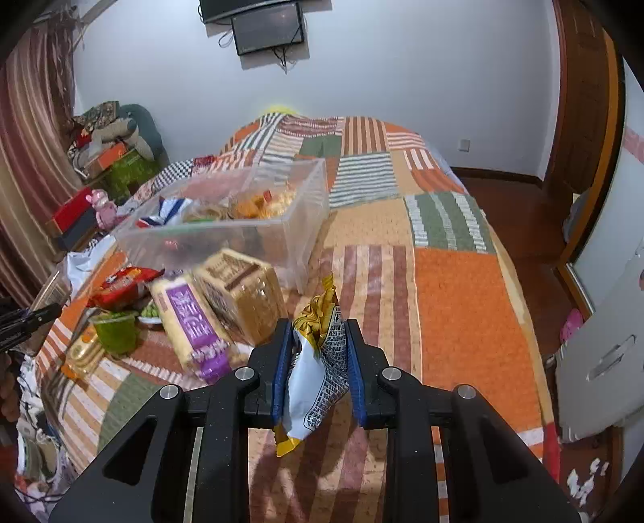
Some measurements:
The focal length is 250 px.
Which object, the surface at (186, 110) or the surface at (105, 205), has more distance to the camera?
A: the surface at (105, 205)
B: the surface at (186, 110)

B

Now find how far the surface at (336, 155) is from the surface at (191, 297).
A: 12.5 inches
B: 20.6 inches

B

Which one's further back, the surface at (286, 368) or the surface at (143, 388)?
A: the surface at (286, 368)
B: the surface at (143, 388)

B

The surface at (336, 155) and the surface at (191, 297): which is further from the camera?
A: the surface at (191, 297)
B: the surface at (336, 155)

B

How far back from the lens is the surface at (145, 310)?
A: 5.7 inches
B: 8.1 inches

B

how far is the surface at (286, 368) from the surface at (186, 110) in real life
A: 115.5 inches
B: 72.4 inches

B

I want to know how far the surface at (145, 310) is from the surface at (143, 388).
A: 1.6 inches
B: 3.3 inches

B

